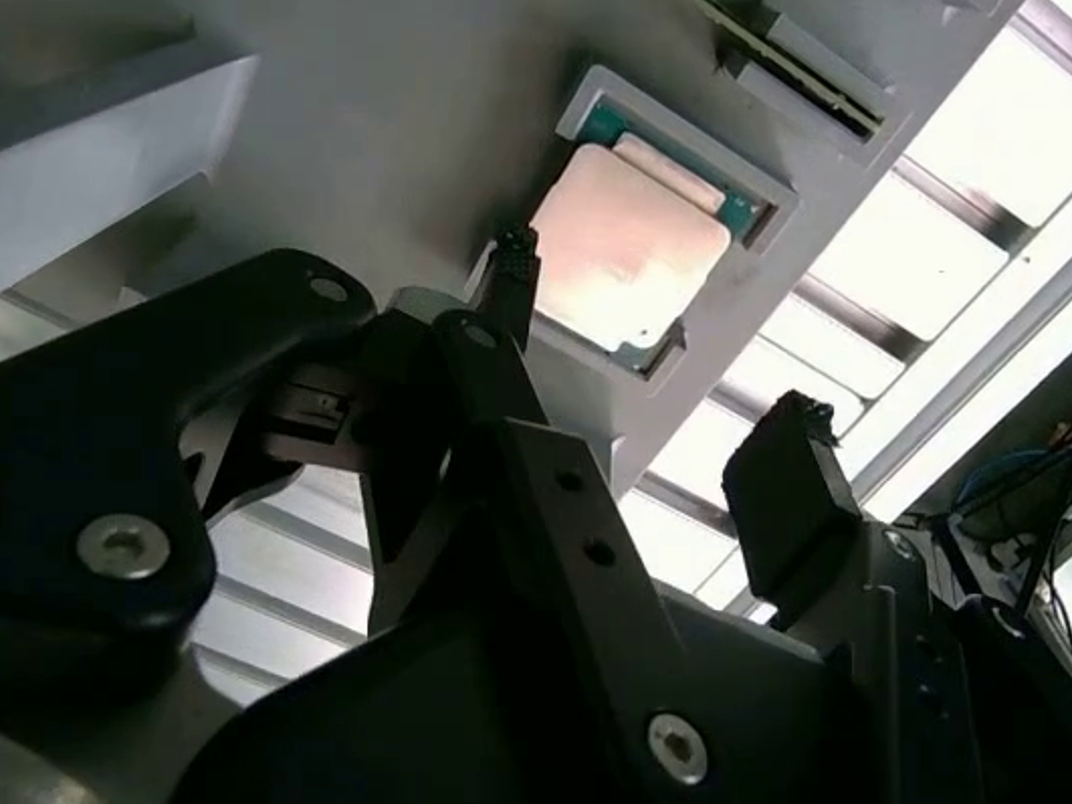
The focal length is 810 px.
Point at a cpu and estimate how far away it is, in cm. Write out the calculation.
Pixel: (624, 243)
Edges: (538, 208), (687, 303)
Span in the image = √((687 − 538)² + (303 − 208)²) = 177 px
Actual span ≈ 4.3 cm
Distance = focal length × actual span / span in the image = 810 × 4.3 / 177 = 19.7 cm
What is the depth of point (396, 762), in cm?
6.0
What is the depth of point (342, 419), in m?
0.102
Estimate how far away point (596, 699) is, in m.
0.065
